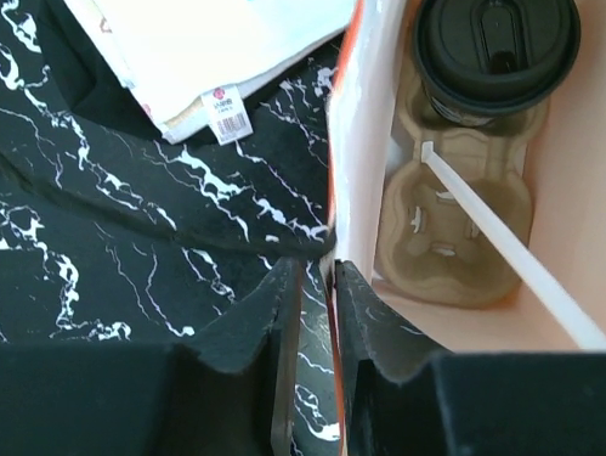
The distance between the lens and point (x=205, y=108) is 38.5 cm.
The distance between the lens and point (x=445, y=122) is 33.1 cm.
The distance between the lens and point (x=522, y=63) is 24.2 cm.
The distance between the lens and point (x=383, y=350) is 7.7 cm.
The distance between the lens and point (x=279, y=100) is 39.9 cm.
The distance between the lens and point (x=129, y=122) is 39.6 cm.
